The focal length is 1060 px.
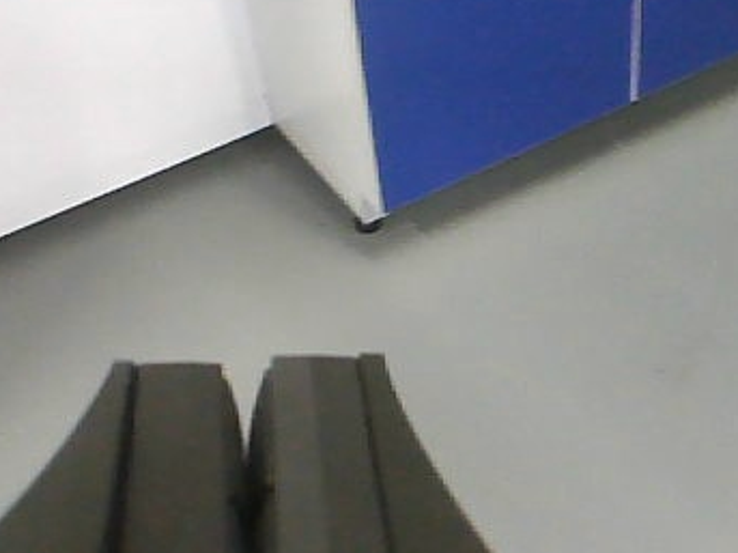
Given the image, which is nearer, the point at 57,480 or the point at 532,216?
the point at 57,480

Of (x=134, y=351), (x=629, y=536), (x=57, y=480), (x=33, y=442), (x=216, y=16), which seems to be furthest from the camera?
(x=216, y=16)

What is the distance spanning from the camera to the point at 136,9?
1360 mm

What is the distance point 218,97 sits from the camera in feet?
4.95

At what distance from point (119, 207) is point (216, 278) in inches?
9.37

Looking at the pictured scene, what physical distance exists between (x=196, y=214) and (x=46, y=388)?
34.6 cm

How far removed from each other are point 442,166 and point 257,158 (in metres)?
0.36

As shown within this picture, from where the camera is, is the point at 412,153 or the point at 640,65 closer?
the point at 412,153

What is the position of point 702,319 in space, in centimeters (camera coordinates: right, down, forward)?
(36.7, 4.4, 123.3)

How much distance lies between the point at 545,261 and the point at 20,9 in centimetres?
73.3

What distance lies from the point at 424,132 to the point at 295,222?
0.26 m

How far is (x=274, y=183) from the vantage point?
1.52 metres

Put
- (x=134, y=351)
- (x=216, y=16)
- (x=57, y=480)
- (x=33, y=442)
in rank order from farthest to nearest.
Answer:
1. (x=216, y=16)
2. (x=134, y=351)
3. (x=33, y=442)
4. (x=57, y=480)

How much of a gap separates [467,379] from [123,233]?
558 mm

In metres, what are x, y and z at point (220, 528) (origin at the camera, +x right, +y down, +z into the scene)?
(-0.012, 0.021, 0.090)

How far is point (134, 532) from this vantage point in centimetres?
9.0

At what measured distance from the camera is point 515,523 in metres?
1.07

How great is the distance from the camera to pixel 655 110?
1.52m

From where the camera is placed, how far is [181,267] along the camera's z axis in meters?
1.41

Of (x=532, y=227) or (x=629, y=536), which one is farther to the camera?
(x=532, y=227)

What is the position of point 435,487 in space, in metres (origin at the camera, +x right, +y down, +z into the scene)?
(0.006, 0.018, 0.095)

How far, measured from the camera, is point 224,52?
4.817 feet

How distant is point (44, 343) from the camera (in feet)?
4.38
